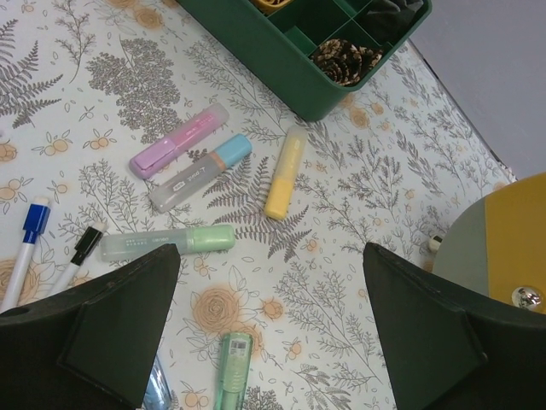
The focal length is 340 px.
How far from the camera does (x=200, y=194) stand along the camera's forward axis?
344 mm

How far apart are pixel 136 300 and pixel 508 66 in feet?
1.884

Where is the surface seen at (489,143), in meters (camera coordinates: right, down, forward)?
(0.352, -0.106, 0.541)

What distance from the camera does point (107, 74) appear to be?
13.66 inches

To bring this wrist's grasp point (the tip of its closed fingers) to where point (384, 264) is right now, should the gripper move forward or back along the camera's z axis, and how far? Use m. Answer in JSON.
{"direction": "back", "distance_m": 0.029}

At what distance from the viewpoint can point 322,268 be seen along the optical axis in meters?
0.365

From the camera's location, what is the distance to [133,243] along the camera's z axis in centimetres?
29.4

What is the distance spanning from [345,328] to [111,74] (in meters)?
0.364

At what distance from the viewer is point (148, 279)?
0.113 m

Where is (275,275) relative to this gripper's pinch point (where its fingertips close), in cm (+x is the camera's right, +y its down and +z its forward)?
(0.4, 4.9, 19.6)

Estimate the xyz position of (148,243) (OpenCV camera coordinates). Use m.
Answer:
(-0.112, 0.031, 0.298)

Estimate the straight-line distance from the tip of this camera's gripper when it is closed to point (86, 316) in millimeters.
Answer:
84

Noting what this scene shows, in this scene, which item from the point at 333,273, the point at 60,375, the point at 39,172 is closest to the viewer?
the point at 60,375

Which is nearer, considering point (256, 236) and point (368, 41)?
point (256, 236)

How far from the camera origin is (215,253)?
33.2cm

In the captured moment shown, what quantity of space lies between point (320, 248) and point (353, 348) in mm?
110

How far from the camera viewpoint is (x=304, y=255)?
362mm

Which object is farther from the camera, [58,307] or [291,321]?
[291,321]

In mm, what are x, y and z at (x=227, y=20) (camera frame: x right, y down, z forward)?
(-51, -207, 367)

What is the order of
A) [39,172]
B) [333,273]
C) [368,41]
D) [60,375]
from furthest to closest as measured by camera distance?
1. [368,41]
2. [333,273]
3. [39,172]
4. [60,375]

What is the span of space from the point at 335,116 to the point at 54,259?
0.346 meters

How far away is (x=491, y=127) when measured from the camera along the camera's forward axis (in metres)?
0.530

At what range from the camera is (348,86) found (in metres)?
0.353

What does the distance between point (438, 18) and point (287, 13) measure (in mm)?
272

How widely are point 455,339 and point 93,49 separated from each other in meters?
0.410

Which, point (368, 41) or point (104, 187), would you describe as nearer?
point (104, 187)

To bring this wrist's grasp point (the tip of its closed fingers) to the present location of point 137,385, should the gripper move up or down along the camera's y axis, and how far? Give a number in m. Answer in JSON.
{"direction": "down", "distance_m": 0.037}
